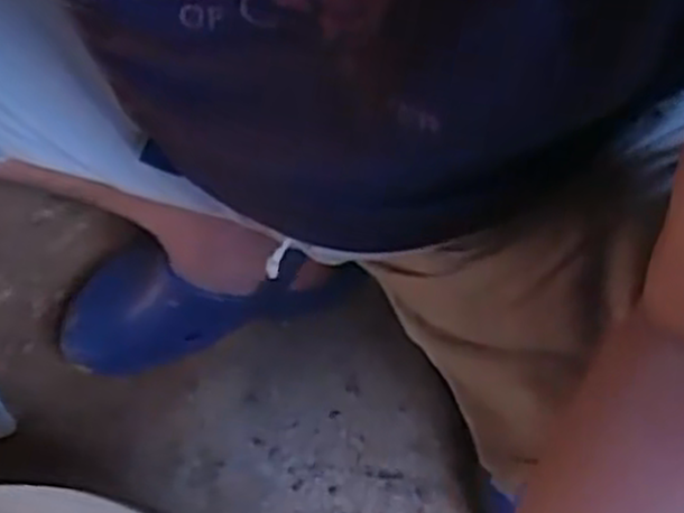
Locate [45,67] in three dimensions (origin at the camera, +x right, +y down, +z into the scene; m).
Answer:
(-0.178, -0.115, 0.557)

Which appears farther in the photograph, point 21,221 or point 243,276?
point 21,221

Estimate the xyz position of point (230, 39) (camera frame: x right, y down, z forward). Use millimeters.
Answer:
(-43, -86, 355)

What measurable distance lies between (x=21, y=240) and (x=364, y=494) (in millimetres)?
396

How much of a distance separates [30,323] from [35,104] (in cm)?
33.5

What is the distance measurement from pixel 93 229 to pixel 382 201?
1.674ft

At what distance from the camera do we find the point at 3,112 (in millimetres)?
564

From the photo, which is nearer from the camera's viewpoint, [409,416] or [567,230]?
[567,230]

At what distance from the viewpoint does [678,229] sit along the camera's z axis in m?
0.31

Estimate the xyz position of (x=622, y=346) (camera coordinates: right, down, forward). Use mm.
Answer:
(113, 37, 346)

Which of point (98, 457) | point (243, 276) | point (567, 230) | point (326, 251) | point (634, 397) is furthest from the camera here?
point (98, 457)

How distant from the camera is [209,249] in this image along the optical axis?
0.72m

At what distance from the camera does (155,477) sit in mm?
781

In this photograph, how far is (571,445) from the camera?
361 millimetres

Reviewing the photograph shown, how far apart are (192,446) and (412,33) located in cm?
57.7

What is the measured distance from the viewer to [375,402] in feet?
2.58

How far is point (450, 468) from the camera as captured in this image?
0.75 meters

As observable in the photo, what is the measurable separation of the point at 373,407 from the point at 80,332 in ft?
0.84

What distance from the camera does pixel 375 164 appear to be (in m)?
0.39

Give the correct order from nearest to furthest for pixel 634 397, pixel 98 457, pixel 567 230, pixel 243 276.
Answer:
pixel 634 397 < pixel 567 230 < pixel 243 276 < pixel 98 457

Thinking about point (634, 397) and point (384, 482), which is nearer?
point (634, 397)

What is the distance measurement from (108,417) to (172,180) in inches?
11.22

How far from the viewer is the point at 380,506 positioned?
0.76 meters
